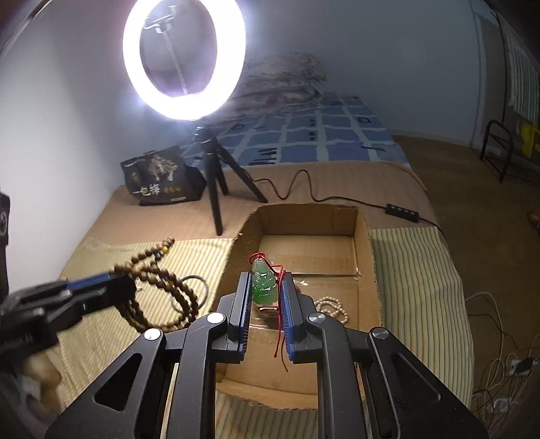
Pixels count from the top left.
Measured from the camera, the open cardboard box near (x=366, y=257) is 23.7 centimeters away.
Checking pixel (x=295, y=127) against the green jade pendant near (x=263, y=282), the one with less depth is the green jade pendant near (x=263, y=282).
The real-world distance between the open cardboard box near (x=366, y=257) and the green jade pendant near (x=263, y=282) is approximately 17.6 centimeters.
